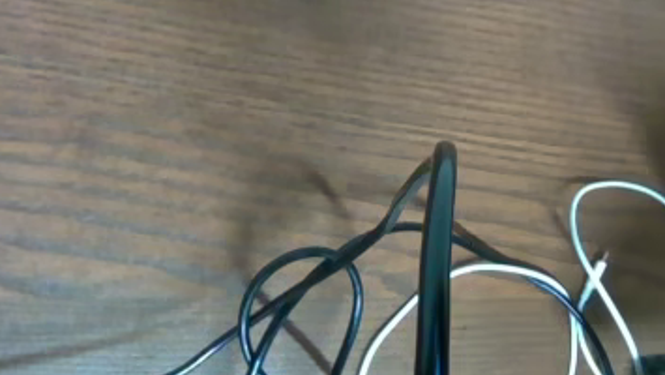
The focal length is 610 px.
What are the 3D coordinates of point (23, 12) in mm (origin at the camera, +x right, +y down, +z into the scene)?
(-136, -78, 294)

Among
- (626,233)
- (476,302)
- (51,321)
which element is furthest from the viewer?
(626,233)

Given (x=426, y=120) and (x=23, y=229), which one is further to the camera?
(x=426, y=120)

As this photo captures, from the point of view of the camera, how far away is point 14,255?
28.6 cm

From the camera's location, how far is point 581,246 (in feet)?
1.140

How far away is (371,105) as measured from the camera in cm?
32.6

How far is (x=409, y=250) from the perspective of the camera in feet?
1.065

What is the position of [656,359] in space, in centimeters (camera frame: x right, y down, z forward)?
(17.2, 9.1, 30.0)

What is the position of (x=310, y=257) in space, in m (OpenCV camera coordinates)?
(-0.010, 0.036, 0.313)

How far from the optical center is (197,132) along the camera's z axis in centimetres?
30.6

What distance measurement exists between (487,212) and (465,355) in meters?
0.080

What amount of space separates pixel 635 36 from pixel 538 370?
0.710 ft

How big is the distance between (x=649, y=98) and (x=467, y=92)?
127 mm

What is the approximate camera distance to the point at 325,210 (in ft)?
1.038

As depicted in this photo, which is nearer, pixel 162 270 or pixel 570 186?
pixel 162 270

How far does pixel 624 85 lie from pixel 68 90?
1.014ft

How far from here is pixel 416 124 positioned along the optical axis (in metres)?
0.331

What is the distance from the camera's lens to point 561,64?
1.159 feet

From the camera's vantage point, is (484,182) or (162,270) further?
(484,182)

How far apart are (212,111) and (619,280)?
0.835ft

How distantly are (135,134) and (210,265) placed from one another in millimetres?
71

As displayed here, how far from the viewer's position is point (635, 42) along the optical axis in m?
0.366

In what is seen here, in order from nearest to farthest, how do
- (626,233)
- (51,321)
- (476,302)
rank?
1. (51,321)
2. (476,302)
3. (626,233)
